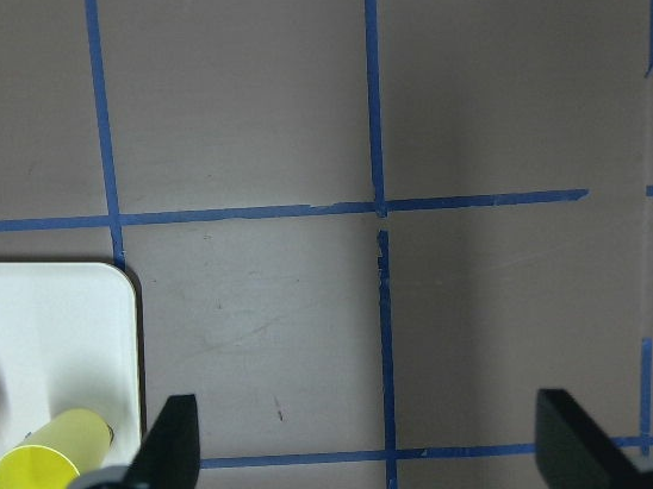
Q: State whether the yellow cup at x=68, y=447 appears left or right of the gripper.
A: left
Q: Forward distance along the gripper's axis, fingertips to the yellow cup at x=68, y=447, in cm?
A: 27.3
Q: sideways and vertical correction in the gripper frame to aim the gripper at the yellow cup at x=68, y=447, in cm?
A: 22.2 left; 17.4 down
